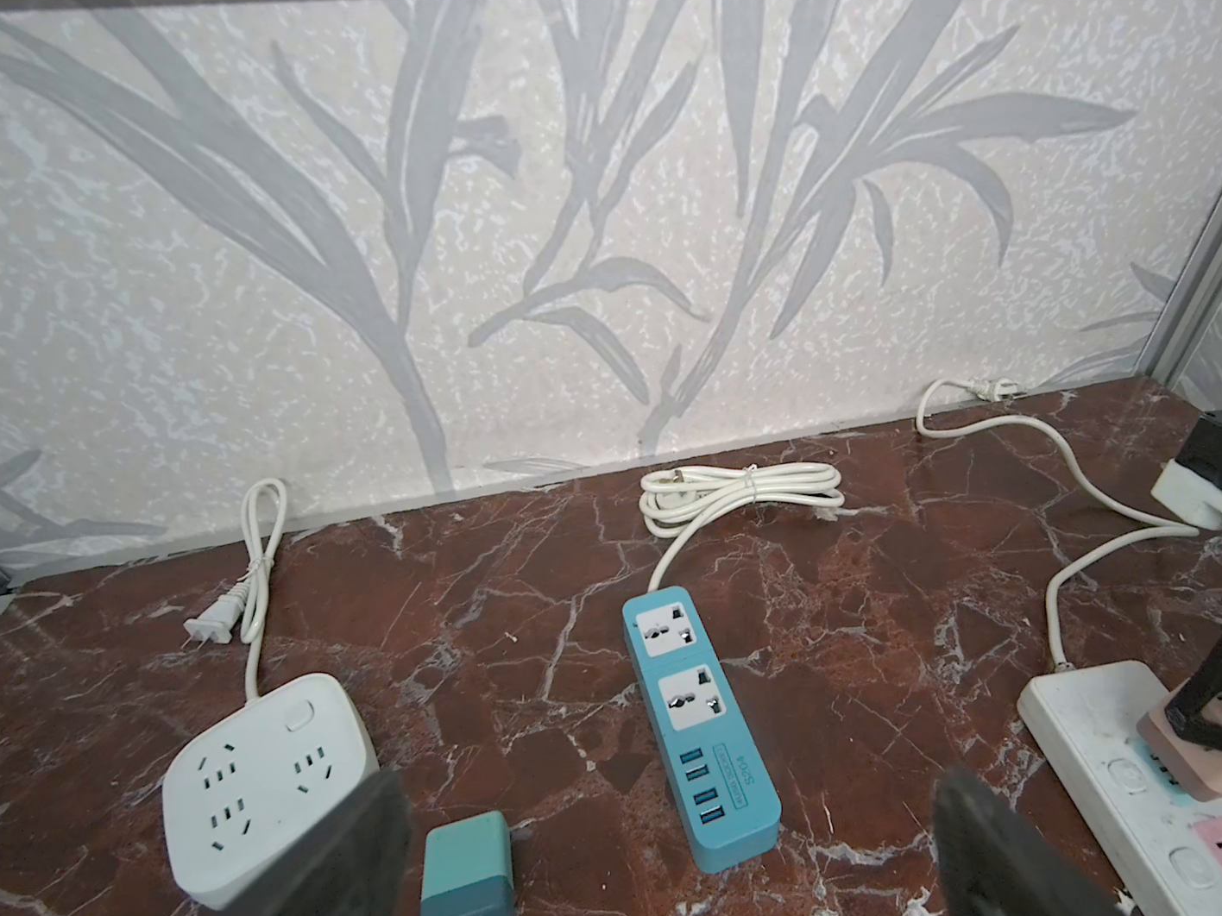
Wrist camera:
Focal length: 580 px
- In this photo, which way should my eyes move to go from the blue power strip @ 727,802 to the white square power strip @ 255,781, left or right?
= left
- To separate the white square power strip @ 255,781 from the blue power strip @ 727,802 by inserting the gripper between them, on which side of the blue power strip @ 727,802 does it enter in the image, right or left?
= left
